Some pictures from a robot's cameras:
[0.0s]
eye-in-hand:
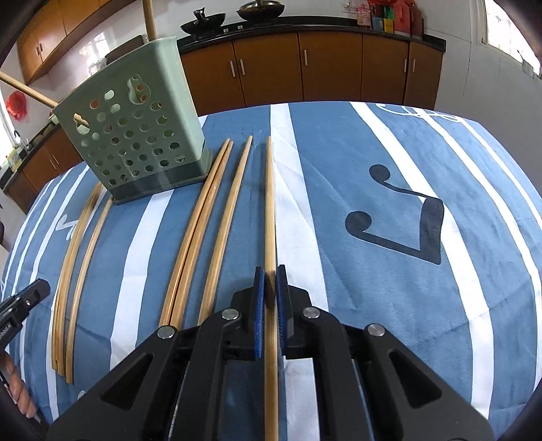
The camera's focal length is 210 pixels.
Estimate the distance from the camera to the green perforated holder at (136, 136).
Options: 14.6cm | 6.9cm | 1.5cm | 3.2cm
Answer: 14.6cm
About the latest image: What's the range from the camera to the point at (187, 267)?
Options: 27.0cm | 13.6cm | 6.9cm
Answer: 13.6cm
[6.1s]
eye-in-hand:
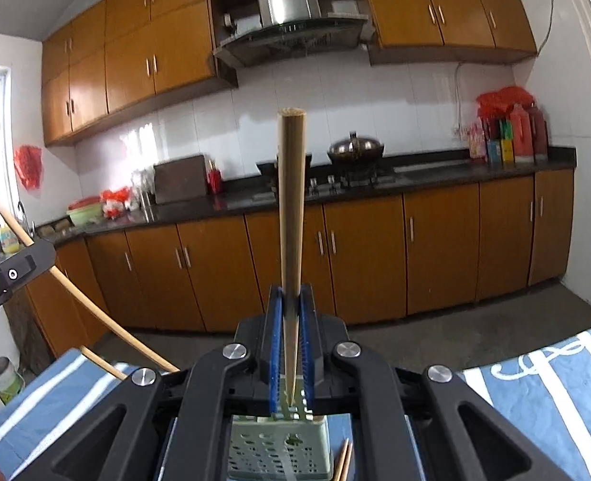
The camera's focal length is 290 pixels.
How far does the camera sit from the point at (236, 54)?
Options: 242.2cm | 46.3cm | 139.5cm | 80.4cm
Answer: 139.5cm
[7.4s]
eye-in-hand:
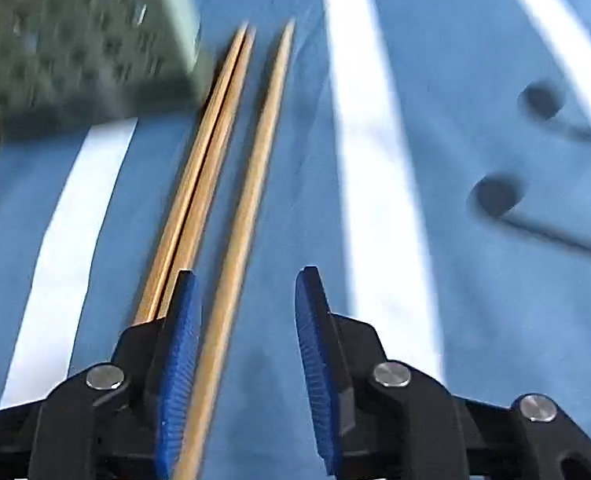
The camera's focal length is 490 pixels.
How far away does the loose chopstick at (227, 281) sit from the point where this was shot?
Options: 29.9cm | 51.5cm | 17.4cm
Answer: 17.4cm
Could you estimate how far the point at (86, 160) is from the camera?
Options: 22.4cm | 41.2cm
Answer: 22.4cm
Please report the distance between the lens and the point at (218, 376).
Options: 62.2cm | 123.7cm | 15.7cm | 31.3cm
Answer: 15.7cm
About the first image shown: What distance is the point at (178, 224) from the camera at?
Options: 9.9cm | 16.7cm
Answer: 16.7cm
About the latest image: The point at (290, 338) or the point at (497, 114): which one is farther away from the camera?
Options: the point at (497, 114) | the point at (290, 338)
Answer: the point at (497, 114)
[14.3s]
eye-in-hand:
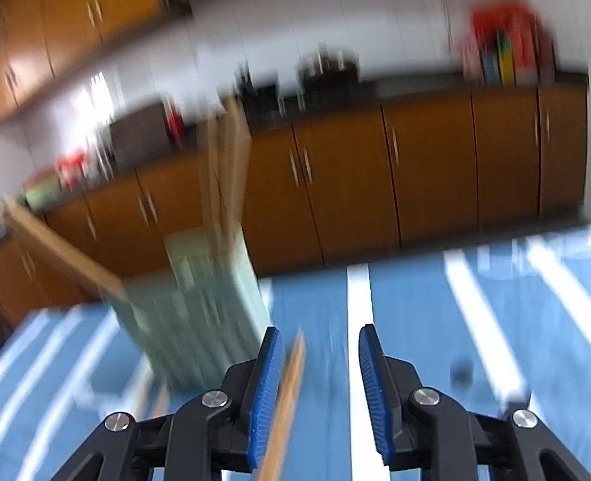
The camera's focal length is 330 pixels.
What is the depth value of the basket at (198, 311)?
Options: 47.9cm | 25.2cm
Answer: 25.2cm
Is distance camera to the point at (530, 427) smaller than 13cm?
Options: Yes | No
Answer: Yes
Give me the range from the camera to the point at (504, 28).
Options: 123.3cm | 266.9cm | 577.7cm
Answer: 123.3cm
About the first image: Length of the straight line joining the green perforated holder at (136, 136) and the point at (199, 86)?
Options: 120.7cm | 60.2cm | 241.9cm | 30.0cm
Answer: 120.7cm
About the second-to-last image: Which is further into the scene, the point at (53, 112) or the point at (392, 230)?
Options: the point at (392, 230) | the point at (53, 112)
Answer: the point at (53, 112)
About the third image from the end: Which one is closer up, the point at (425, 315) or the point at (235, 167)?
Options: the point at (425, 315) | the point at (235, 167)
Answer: the point at (425, 315)
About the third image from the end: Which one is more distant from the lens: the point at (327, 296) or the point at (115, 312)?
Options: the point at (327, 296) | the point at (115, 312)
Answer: the point at (115, 312)
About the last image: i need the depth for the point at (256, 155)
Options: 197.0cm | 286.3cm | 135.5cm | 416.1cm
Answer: 135.5cm
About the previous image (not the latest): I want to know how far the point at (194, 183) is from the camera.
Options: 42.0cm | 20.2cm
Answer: 20.2cm
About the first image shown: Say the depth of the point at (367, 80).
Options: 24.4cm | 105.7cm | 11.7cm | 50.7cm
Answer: 105.7cm
